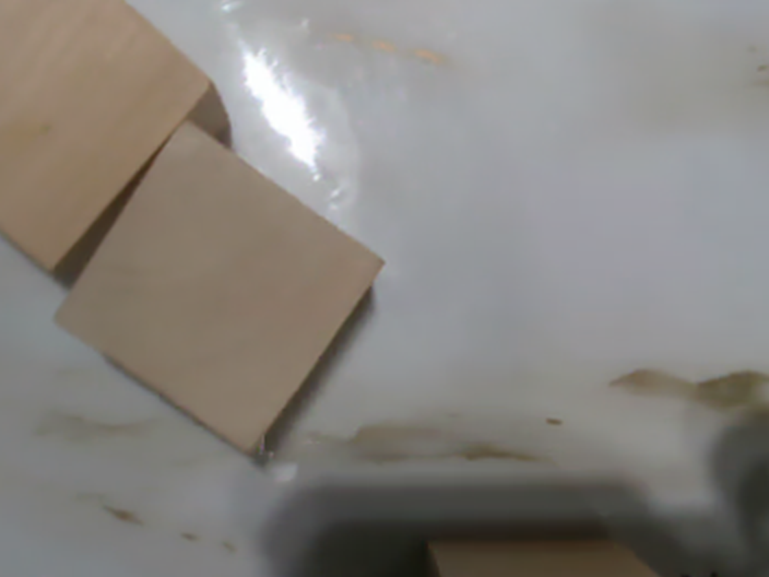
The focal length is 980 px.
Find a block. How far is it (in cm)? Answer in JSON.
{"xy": [226, 280], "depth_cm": 19.6}
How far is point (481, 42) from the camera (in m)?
0.244
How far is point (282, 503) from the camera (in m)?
0.250
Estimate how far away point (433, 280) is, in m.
0.247
